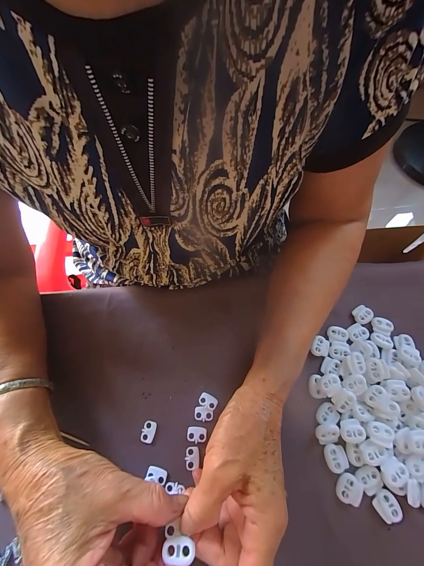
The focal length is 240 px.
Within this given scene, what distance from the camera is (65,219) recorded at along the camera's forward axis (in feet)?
0.71

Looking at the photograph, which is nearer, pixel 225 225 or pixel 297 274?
pixel 225 225

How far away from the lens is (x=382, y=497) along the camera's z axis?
21.2cm

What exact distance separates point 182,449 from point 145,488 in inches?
2.49

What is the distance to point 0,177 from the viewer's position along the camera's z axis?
18.9 cm

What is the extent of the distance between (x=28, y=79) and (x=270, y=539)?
310 mm

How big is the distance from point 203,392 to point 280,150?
0.23 m

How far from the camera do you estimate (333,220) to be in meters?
0.25

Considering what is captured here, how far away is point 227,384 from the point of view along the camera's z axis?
0.26 m

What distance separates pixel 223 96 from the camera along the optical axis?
0.14m

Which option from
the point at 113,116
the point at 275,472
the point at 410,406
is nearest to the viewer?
the point at 113,116

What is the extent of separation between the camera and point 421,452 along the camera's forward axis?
0.21m

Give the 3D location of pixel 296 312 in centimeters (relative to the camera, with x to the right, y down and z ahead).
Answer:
(8.0, 2.8, 23.2)

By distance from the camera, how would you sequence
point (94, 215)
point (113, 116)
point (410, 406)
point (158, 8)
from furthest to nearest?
1. point (410, 406)
2. point (94, 215)
3. point (113, 116)
4. point (158, 8)

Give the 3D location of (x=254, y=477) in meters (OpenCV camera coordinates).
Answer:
(0.029, 0.131, 0.164)

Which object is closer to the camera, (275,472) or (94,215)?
(275,472)

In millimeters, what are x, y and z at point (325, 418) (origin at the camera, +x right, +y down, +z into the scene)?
(110, 131, 238)

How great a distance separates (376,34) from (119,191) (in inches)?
7.18

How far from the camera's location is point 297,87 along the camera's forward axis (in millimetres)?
143

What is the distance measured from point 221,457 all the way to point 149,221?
0.623ft

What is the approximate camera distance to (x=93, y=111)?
0.479 feet

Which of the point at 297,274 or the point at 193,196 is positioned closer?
the point at 193,196

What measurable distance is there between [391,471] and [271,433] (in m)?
0.13
